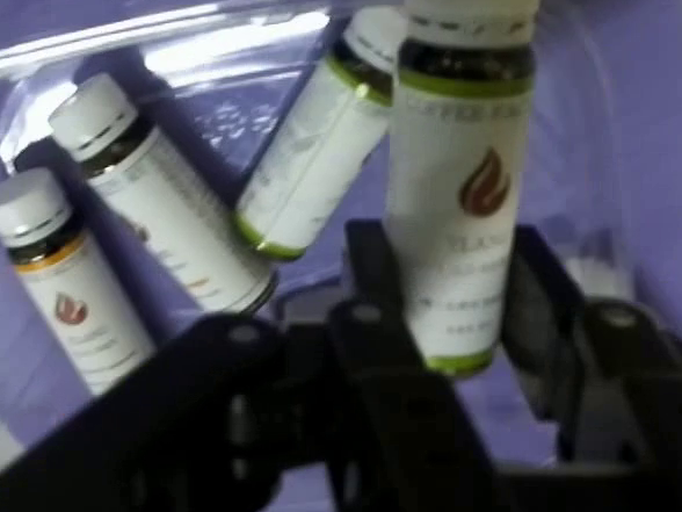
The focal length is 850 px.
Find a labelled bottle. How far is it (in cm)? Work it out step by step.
Location: (463, 145)
Edge pixels: (390, 152), (523, 166)
Apparent size = sqrt((523 - 390)**2 + (166 - 152)**2) = 134 px
Physical size ~ 2.3 cm
Distance = focal length * physical size / apparent size = 850 * 2.3 / 134 = 14.6 cm
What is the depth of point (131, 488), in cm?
9.2
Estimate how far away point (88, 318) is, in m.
0.254
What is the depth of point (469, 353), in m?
0.160
